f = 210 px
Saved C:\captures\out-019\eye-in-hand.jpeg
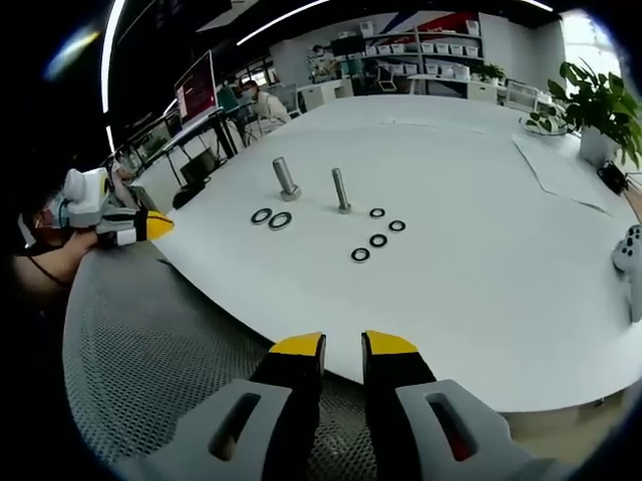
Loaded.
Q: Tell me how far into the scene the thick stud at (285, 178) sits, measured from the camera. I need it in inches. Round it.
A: 12
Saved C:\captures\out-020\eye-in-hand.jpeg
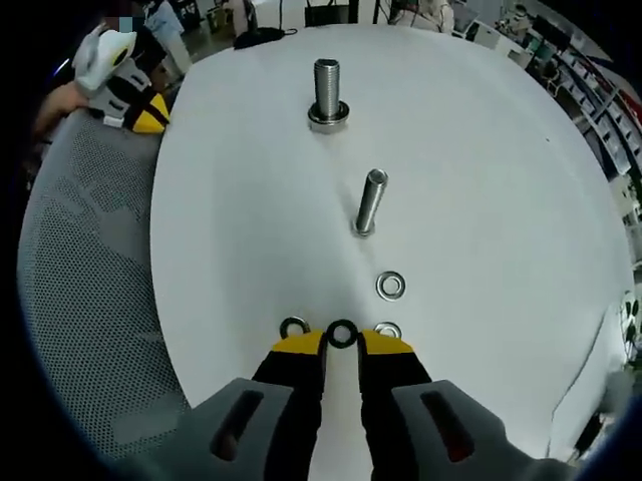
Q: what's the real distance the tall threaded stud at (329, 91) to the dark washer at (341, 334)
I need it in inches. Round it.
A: 7
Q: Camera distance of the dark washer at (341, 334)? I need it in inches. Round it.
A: 5
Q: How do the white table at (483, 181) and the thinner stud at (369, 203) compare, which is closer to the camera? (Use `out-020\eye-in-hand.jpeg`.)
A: thinner stud
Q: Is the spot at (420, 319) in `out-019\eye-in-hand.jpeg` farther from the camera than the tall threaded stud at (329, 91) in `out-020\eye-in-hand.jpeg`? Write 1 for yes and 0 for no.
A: 1
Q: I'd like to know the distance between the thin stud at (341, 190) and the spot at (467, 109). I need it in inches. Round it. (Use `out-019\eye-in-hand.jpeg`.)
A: 30
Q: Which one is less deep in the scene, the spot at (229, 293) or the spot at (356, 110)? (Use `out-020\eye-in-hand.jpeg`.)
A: spot at (229, 293)
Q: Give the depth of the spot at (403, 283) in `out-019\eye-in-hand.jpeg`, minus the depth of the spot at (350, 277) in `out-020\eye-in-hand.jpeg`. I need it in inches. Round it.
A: 2
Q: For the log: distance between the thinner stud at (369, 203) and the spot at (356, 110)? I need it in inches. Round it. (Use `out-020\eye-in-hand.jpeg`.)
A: 6
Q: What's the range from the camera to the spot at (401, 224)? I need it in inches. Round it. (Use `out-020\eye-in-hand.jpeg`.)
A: 6
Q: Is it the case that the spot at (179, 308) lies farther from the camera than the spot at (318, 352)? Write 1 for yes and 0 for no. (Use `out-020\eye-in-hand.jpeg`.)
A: 1
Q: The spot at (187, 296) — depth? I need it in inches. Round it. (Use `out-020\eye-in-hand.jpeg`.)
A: 5
